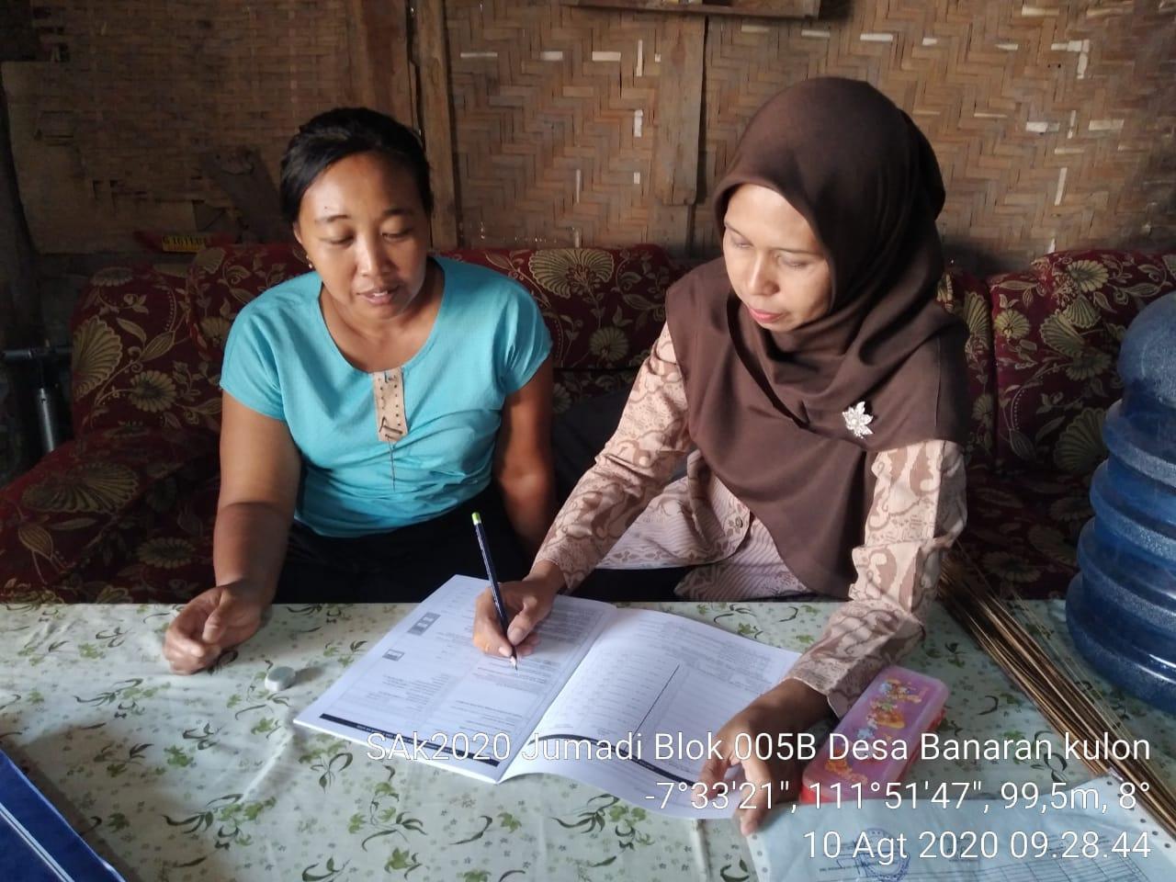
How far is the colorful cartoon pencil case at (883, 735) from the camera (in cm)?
76.2
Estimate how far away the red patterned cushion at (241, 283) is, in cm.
189.0
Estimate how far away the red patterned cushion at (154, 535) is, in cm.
156.2
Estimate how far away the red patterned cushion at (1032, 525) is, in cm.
181.4
